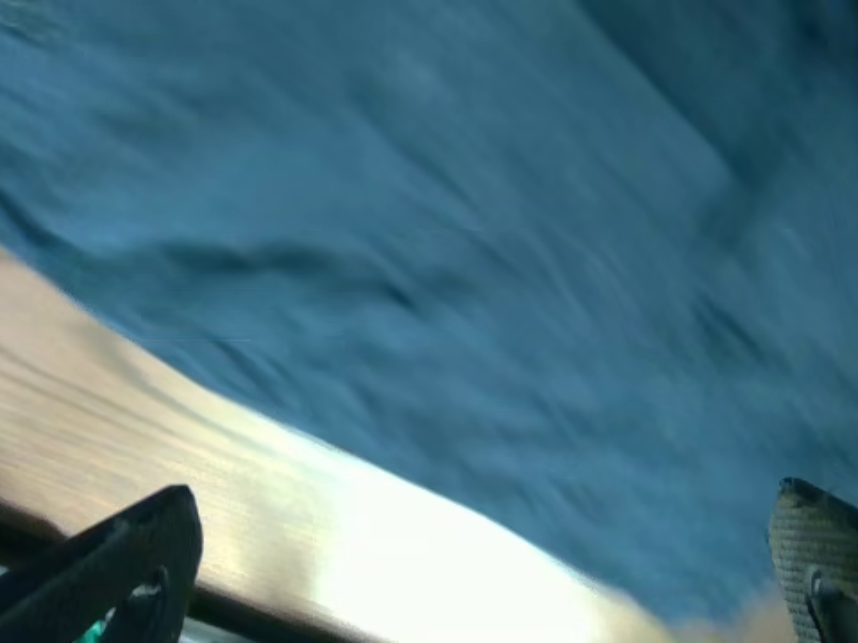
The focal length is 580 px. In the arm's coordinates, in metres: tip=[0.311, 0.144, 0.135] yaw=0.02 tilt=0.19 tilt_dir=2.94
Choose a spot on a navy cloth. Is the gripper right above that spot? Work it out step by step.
Navy cloth: at (605, 250)
Where the gripper would land: (551, 269)
Gap right in the image: about 0.020 m
Gap up in the image: about 0.009 m
Image right, in the arm's axes = (cos(yaw), sin(yaw)) = (cos(0.02), sin(0.02)) = (1.000, 0.020)
Image up, in the arm's axes = (-sin(yaw), cos(yaw)) = (-0.020, 1.000)
Move = gap right * image right + gap up * image up = 0.020 * (1.000, 0.020) + 0.009 * (-0.020, 1.000) = (0.020, 0.009) m
New position = tip + move = (0.311, 0.144) + (0.020, 0.009) = (0.331, 0.153) m
Length of the move = sqrt(0.020^2 + 0.009^2) = 0.022 m
Lined up (within 0.02 m)? 0.022 >= 0.02, so no
